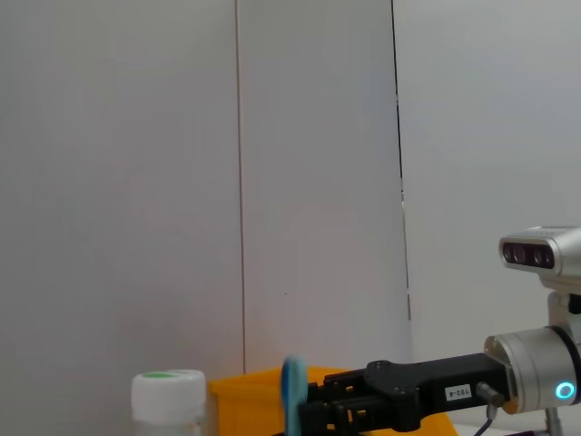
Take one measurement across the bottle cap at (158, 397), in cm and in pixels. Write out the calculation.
True span ≈ 3.2 cm
Edges: (131, 397), (205, 397)
Span in pixels = 205 − 131 = 74 px
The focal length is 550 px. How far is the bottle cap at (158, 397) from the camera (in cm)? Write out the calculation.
Distance = focal length × true span ÷ span in pixels = 550 × 3.2 ÷ 74 = 23.8 cm
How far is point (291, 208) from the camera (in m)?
0.728
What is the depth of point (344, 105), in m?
0.853
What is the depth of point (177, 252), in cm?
57.1
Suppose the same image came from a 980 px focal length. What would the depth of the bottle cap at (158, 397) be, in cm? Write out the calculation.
Distance = focal length × true span ÷ span in pixels = 980 × 3.2 ÷ 74 = 42.4 cm
